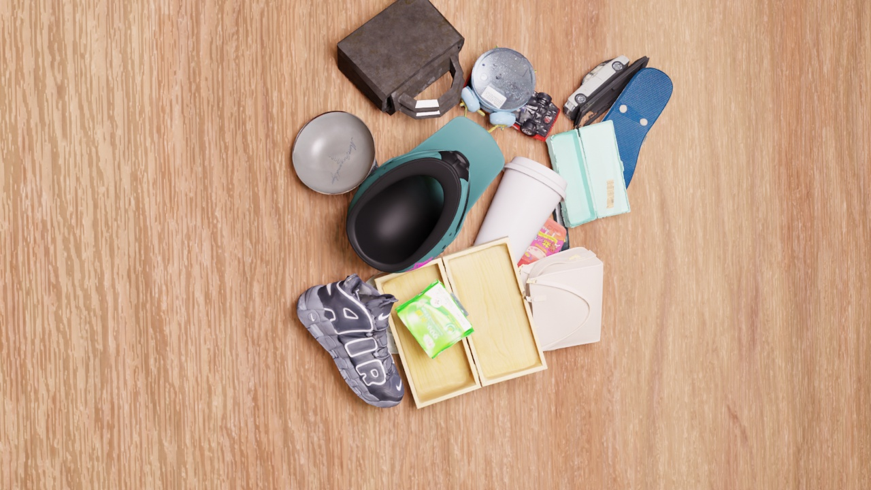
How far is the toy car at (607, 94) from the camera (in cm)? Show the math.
Edges: (636, 59), (577, 127)
Physical span parallel to the image plane ≈ 18.0 cm
Span in pixels = √((636 − 577)² + (127 − 59)²) = 90 px
Focal length ≈ 620 px
Depth = focal length × physical span ÷ span in pixels = 620 × 18.0 ÷ 90 = 124.0 cm
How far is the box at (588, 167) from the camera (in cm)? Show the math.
Edges: (578, 128), (599, 218)
Physical span parallel to the image plane ≈ 18.1 cm
Span in pixels = √((599 − 578)² + (218 − 128)²) = 92 px
Depth = focal length × physical span ÷ span in pixels = 620 × 18.1 ÷ 92 = 122.0 cm
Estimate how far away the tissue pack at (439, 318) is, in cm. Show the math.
Edges: (418, 293), (455, 344)
Physical span parallel to the image plane ≈ 10.7 cm
Span in pixels = √((455 − 418)² + (344 − 293)²) = 63 px
Depth = focal length × physical span ÷ span in pixels = 620 × 10.7 ÷ 63 = 105.3 cm
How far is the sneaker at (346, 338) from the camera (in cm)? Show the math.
Edges: (311, 287), (398, 404)
Physical span parallel to the image plane ≈ 24.7 cm
Span in pixels = √((398 − 311)² + (404 − 287)²) = 146 px
Depth = focal length × physical span ÷ span in pixels = 620 × 24.7 ÷ 146 = 104.9 cm
